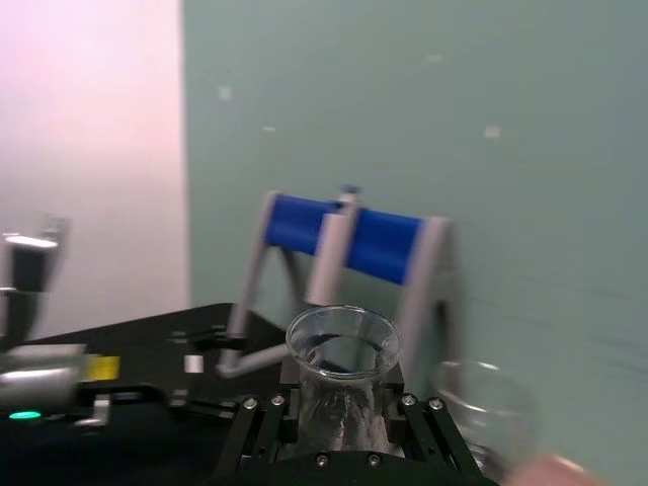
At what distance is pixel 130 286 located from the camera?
102.0 cm

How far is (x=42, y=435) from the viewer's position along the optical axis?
444 millimetres

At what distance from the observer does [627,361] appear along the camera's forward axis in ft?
1.128

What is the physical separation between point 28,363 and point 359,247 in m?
0.314

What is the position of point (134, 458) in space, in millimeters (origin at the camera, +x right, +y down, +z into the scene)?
(-198, 227, 416)

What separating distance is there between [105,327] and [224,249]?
29.3cm

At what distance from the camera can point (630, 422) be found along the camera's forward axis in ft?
1.135

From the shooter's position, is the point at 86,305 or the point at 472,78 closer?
the point at 472,78

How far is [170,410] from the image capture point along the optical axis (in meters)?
0.336

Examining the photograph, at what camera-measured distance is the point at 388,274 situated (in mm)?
406

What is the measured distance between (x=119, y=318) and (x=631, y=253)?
1.061 meters

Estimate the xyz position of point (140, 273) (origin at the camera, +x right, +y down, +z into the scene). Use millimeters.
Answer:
(-468, 80, 1026)

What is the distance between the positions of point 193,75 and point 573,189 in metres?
0.861

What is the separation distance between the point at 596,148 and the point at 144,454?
536 mm

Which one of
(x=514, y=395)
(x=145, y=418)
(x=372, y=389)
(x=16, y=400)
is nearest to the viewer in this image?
(x=372, y=389)

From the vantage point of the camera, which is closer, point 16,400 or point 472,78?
point 16,400

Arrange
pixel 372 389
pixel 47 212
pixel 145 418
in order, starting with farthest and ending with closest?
pixel 47 212 > pixel 145 418 > pixel 372 389

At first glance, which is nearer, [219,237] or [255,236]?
[255,236]

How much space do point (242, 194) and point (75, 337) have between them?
0.397m

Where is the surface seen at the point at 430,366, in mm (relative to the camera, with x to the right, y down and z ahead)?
(139, 157, 507)

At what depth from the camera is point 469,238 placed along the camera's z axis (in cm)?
44.7

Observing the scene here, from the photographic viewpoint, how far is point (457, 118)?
44.4 centimetres

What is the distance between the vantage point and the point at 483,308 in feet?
1.451
